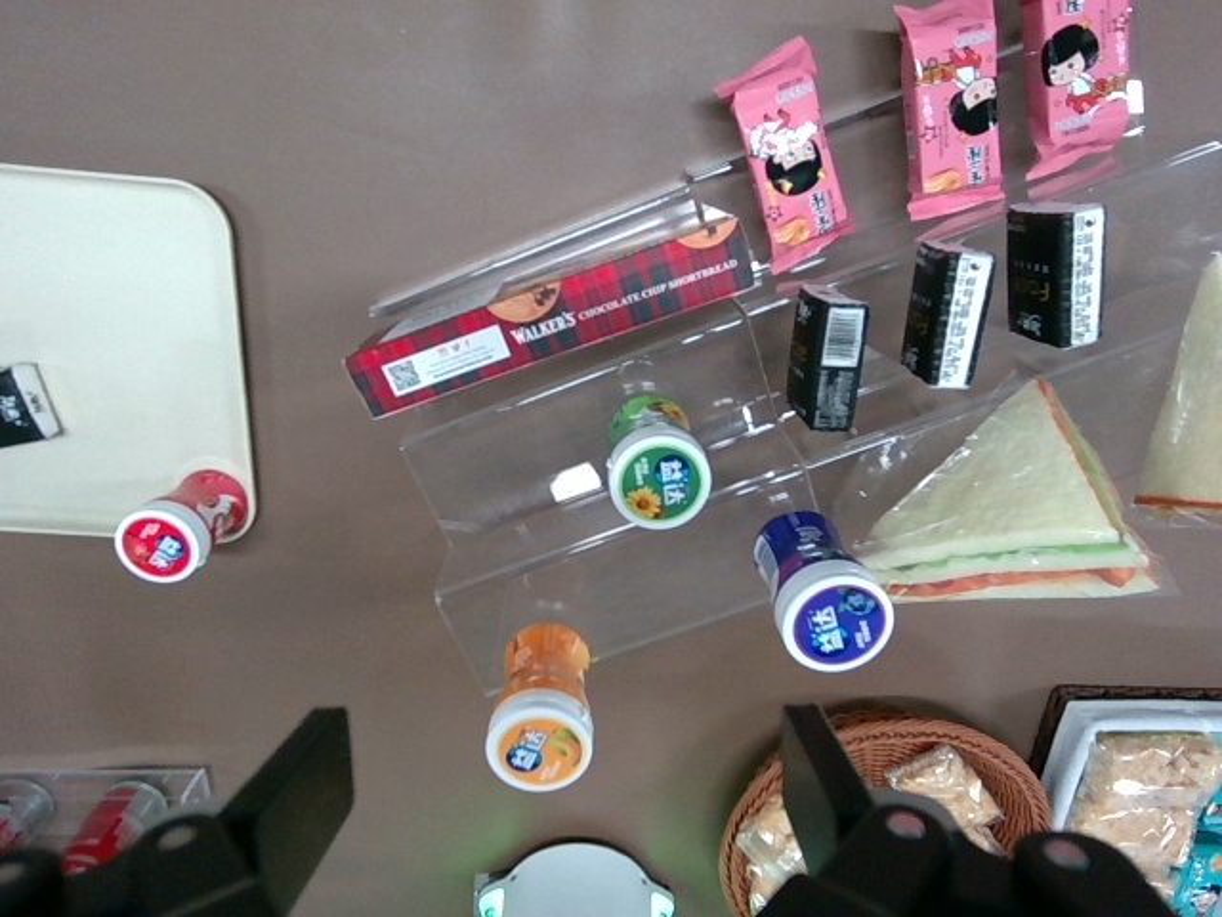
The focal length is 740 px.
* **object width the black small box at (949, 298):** 2 in.
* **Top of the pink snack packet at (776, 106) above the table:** 3 in.
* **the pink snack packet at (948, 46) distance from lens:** 16 in.
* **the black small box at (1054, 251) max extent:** 3 in.
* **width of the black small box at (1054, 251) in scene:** 2 in.
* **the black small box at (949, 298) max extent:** 3 in.
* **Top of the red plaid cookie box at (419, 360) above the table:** 4 in.
